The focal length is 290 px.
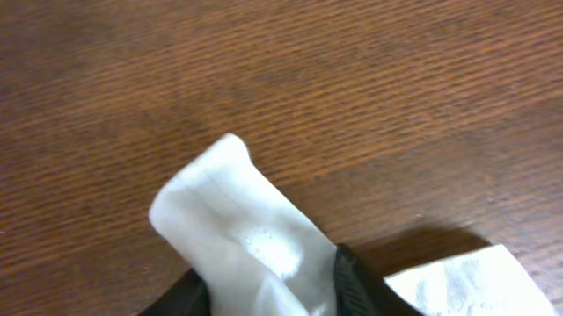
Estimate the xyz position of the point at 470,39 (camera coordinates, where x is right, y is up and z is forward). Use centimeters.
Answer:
(7.1, 4.6, 10.7)

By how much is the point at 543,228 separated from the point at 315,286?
85 mm

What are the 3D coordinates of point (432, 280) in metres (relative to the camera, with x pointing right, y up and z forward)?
(0.048, -0.039, 0.091)

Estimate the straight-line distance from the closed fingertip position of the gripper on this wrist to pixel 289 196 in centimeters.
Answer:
2.3

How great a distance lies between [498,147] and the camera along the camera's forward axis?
105 millimetres

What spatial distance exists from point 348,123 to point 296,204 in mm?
36

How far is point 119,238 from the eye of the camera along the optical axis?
0.106 m

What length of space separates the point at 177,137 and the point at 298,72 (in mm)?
52

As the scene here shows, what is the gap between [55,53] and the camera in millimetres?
111

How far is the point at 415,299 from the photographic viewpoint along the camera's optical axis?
0.090m

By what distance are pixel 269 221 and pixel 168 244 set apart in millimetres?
41

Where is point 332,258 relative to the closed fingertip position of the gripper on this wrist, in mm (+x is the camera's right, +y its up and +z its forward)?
(18, 0, 1)

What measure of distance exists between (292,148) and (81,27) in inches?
3.80

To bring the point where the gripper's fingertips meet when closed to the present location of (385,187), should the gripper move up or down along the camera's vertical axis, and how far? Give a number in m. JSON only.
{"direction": "up", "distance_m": 0.023}

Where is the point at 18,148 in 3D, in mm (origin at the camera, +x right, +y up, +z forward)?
(-103, 4, 109)

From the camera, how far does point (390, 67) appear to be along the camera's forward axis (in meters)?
0.108

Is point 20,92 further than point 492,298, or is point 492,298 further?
point 20,92

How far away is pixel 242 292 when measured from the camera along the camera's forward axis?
84 mm

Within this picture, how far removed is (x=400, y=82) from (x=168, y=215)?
0.316 feet

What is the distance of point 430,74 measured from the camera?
107mm

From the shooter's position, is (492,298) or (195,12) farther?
(195,12)

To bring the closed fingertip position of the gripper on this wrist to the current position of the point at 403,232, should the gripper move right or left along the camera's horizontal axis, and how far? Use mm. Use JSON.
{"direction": "right", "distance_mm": 45}

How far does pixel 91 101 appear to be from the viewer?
110mm

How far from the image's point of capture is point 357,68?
10.8 centimetres
